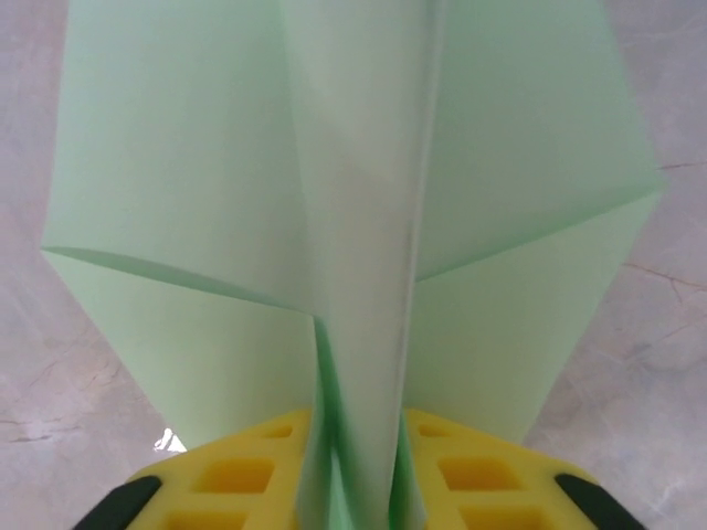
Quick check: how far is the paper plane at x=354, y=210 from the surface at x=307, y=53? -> It's about 33 millimetres.
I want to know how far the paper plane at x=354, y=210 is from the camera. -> It's roughly 91 millimetres from the lens.
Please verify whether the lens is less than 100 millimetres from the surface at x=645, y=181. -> yes
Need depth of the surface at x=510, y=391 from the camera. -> Looks like 90 millimetres.
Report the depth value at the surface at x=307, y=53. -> Looks like 87 millimetres.
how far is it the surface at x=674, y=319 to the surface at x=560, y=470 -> Roughly 45 millimetres in a straight line.
